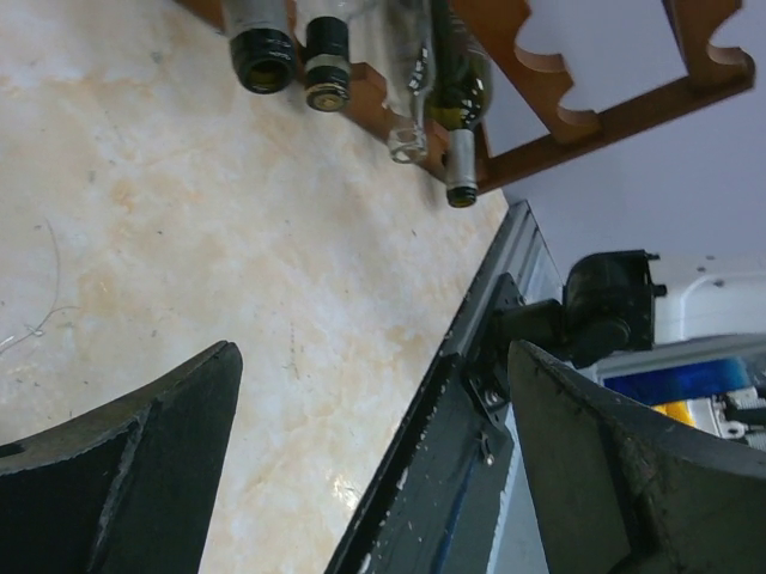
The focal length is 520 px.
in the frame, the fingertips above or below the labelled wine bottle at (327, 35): below
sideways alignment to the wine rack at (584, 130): right by 7 inches
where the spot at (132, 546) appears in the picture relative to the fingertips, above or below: below
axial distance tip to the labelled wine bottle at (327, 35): 10 inches
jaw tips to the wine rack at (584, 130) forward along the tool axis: 13 inches
